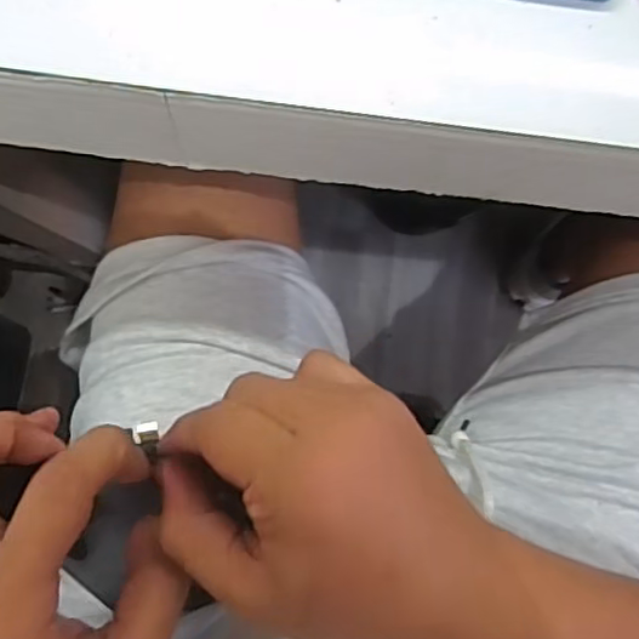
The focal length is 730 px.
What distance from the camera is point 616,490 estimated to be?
0.445 meters

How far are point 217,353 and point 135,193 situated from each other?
0.129 meters

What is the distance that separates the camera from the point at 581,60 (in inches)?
11.27

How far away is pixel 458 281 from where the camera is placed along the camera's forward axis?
1086mm

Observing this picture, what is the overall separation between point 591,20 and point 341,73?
4.19 inches

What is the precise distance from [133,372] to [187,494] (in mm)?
179

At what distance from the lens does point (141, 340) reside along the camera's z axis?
0.444 meters

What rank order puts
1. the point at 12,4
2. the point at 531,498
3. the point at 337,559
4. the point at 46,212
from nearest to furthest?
the point at 337,559
the point at 12,4
the point at 531,498
the point at 46,212

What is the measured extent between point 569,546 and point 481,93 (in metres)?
0.271

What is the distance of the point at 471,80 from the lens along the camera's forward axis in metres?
0.284

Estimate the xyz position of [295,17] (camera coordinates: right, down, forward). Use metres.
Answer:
(-0.009, -0.118, 0.280)

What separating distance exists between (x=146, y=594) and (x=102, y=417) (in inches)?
6.95

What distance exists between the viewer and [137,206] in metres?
0.481

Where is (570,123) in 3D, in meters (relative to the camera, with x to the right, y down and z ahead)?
(0.103, -0.080, 0.287)

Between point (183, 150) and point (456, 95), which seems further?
point (183, 150)

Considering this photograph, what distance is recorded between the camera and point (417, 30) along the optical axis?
281 millimetres

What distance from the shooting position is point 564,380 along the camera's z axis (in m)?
0.495

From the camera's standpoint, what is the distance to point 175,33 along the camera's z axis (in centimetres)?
27.5

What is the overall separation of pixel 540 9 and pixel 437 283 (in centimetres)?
80.9

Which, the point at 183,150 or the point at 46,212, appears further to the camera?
the point at 46,212

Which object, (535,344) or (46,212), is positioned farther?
(46,212)

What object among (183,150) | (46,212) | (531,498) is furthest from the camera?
(46,212)

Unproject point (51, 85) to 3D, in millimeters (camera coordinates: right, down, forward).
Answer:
(-101, -89, 278)
